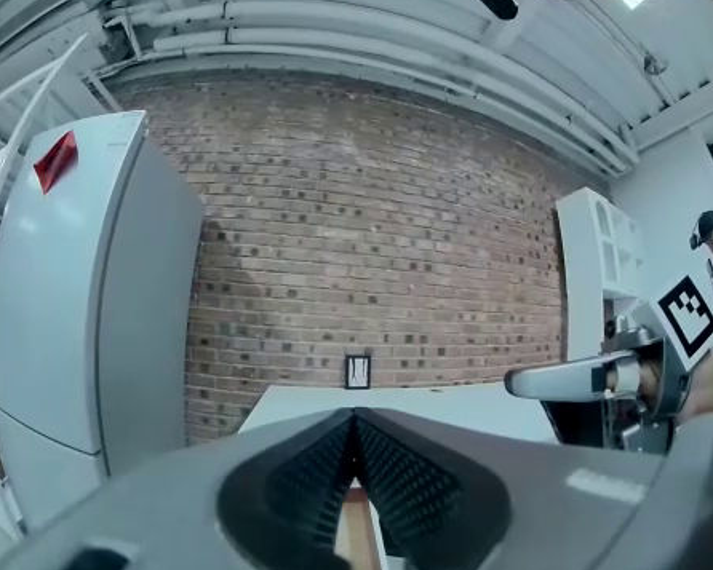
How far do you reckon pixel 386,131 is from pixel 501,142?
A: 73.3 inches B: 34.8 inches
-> B: 34.8 inches
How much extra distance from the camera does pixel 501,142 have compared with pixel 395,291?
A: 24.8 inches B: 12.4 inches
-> B: 12.4 inches
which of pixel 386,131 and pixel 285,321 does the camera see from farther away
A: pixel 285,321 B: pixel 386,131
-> B: pixel 386,131
